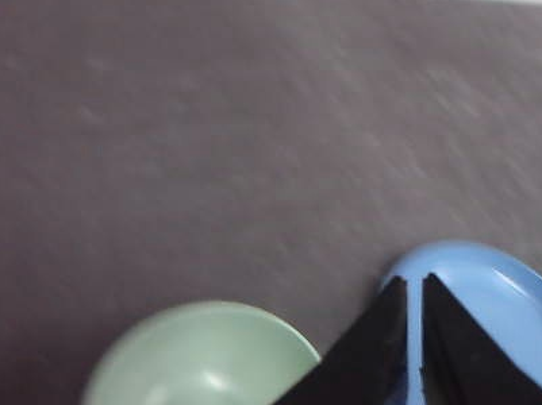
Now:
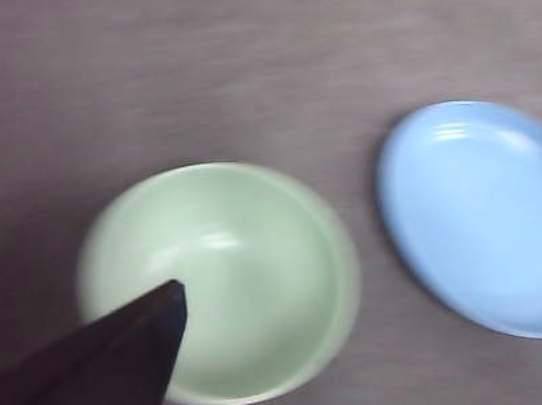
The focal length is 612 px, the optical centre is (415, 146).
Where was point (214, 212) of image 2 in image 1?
[215, 348]
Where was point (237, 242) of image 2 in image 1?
[235, 378]
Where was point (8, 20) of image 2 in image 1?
[55, 175]
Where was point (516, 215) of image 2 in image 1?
hidden
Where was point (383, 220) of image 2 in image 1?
hidden
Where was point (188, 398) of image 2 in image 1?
out of view
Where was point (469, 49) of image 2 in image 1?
[465, 197]
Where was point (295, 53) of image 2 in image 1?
[303, 201]
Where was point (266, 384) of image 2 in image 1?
out of view
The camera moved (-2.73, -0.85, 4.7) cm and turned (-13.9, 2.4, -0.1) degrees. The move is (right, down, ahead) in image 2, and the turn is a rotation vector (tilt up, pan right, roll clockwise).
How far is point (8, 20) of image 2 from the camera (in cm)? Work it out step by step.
Same point in image 1: (55, 175)
Lens distortion: small
Without the rotation = (55, 175) rotated by (13.9, -2.4, 0.1) degrees = (12, 23)
Disparity in x = 12 - 8 = 4 px, too small to triangulate
Depth ≈ 42.5 cm
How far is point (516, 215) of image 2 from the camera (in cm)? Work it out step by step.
Same point in image 1: hidden, so can't triangulate
Depth ≈ 50.2 cm
